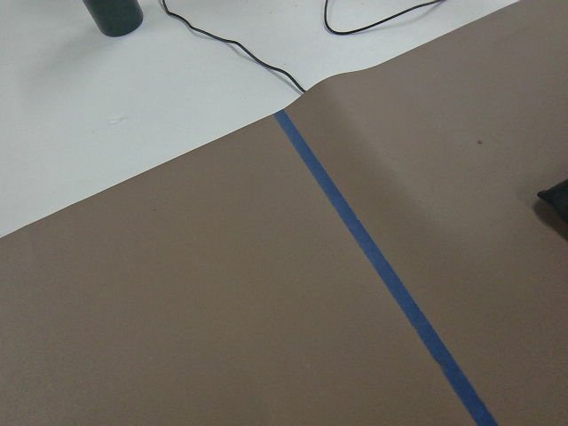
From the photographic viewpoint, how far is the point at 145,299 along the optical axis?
297 mm

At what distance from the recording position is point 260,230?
0.31 metres

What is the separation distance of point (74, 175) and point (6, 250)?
185mm

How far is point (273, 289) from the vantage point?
28.7 cm

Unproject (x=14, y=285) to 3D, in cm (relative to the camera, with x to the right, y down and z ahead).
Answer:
(-20.9, 5.4, 31.8)

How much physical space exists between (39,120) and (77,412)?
1.432 feet

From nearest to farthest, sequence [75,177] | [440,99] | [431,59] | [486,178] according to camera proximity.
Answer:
1. [486,178]
2. [440,99]
3. [431,59]
4. [75,177]

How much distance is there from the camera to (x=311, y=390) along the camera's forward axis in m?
0.25

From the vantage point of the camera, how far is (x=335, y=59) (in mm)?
542

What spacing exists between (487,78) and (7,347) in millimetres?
432

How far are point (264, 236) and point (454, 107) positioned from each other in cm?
19.1

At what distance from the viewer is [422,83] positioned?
360mm

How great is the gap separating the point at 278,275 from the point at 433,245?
110 millimetres

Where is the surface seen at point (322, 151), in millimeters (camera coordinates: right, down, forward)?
(31, -52, 338)

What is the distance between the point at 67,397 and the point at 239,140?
9.00 inches

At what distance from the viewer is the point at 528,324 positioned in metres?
0.25

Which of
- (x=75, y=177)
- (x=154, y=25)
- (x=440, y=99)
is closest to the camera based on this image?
(x=440, y=99)

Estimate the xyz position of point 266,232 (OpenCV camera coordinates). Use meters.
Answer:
(-0.013, 0.013, 0.309)

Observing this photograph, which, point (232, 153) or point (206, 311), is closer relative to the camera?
point (206, 311)

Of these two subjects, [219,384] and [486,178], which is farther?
[486,178]

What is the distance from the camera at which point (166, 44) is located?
1.980 feet

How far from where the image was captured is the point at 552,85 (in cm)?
33.8

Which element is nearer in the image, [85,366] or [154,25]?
[85,366]
